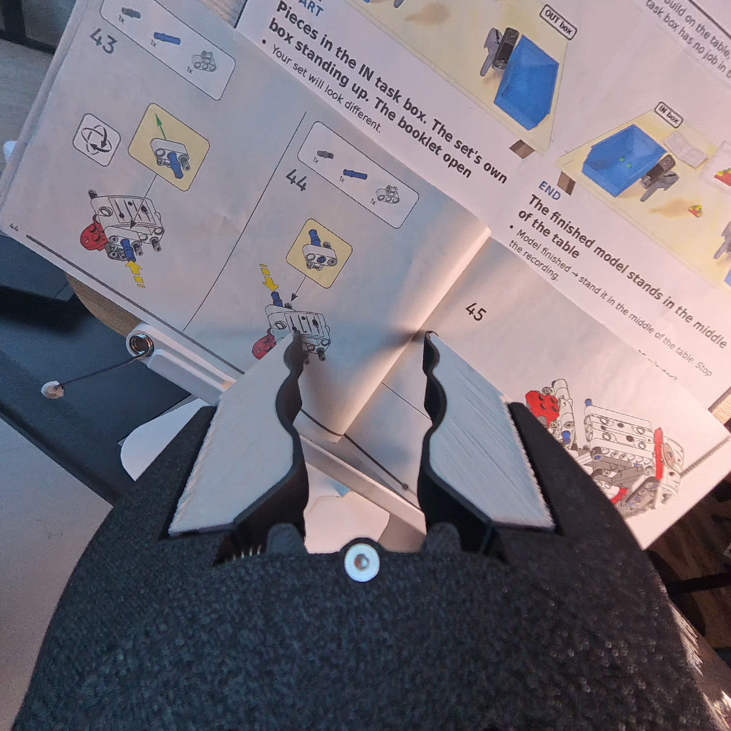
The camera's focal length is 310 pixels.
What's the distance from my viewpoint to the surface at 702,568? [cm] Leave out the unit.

191.6

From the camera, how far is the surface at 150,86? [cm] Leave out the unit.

13.3

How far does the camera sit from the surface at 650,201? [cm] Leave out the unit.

13.9

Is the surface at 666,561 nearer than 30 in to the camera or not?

No

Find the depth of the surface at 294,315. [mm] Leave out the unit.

149

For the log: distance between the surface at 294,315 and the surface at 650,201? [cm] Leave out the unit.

17.1

